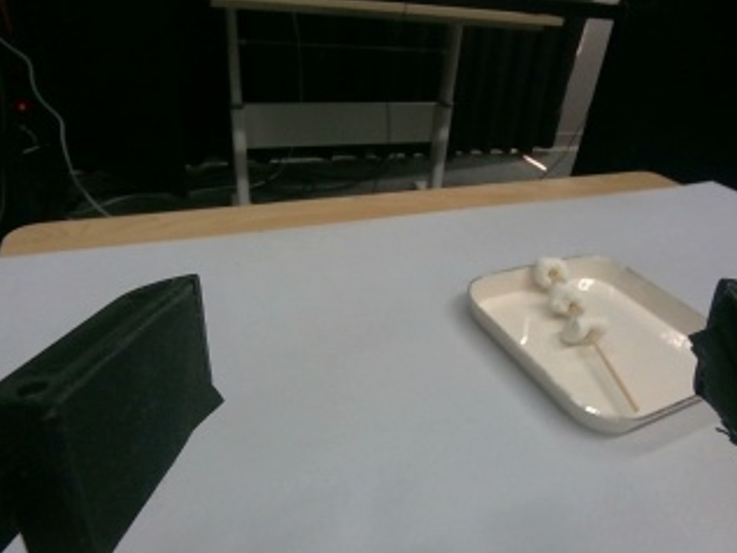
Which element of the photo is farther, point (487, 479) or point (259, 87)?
point (259, 87)

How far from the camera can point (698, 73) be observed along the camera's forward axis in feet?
3.496

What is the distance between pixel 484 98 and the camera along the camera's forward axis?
7.896 ft

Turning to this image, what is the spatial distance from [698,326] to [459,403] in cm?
19.1

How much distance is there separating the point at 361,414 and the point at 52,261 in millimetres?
267

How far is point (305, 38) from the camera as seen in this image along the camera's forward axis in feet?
5.695

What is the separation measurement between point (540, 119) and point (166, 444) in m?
2.811

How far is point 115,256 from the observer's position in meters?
0.394

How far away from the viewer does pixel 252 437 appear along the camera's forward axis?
0.257 m

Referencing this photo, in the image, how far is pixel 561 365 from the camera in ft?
1.028

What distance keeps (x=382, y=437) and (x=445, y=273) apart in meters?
0.176

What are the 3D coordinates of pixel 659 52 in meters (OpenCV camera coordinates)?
(0.711, -0.550, 1.180)

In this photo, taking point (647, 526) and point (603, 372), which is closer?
point (647, 526)

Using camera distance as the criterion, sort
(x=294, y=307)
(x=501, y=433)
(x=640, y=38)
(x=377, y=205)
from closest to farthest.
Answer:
(x=501, y=433), (x=294, y=307), (x=377, y=205), (x=640, y=38)

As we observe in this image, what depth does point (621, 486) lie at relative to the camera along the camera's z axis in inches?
9.49

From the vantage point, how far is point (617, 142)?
1346mm

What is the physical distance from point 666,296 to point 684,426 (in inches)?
4.59

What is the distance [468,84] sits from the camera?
2.335 m

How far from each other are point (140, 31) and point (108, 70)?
166 mm

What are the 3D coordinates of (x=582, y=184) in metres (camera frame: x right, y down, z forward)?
(0.281, -0.120, 0.642)

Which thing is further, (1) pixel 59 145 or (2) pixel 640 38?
(1) pixel 59 145

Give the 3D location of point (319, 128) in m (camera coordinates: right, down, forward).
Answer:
(-0.170, -0.525, 1.811)

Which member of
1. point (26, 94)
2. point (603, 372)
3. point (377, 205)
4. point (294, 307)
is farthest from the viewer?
point (26, 94)
